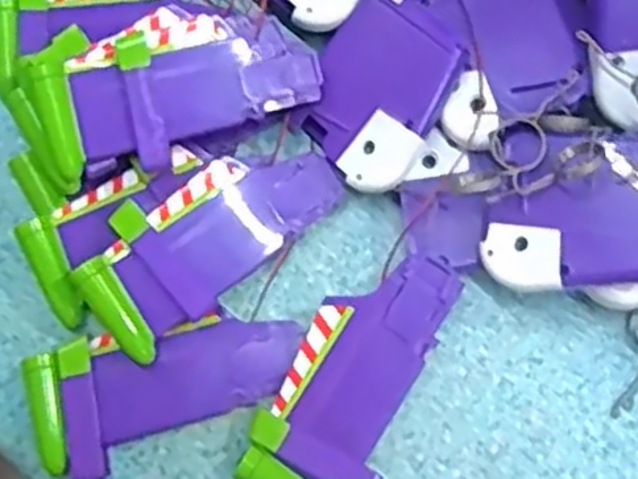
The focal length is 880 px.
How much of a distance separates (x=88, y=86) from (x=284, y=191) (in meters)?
0.072

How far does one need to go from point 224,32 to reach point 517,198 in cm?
11.3

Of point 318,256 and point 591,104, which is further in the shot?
point 318,256

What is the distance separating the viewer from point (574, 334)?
30.2 cm

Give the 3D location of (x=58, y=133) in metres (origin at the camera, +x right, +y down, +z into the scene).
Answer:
(-0.082, -0.034, 0.289)

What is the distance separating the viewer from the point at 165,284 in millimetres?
304

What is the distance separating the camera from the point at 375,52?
0.303 m

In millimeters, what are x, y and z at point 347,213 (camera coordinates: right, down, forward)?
(11, -10, 319)

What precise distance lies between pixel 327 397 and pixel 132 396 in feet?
0.211

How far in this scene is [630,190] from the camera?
0.271 metres

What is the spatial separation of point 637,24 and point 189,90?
0.150 metres

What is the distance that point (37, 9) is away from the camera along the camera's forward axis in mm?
324

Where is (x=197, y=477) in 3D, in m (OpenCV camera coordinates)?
(-0.039, 0.076, 0.305)

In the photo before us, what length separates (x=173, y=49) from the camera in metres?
0.293

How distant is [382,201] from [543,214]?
0.062 meters

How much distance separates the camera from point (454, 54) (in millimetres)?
289

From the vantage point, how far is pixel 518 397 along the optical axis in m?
0.299

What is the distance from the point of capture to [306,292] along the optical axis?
1.028 feet

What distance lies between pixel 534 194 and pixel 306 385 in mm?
97
